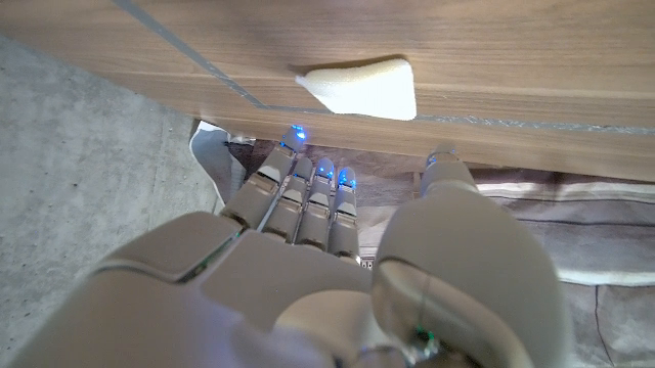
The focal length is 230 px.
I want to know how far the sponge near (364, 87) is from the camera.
About 0.200 meters
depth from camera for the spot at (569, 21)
About 0.125 meters
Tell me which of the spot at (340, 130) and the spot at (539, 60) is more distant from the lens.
The spot at (340, 130)
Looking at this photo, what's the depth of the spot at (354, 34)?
About 0.161 meters
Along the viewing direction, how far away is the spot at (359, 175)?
About 0.543 meters
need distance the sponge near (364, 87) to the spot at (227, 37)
About 0.120 meters
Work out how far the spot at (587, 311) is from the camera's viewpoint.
About 0.477 meters
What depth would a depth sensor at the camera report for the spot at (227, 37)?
About 0.187 meters
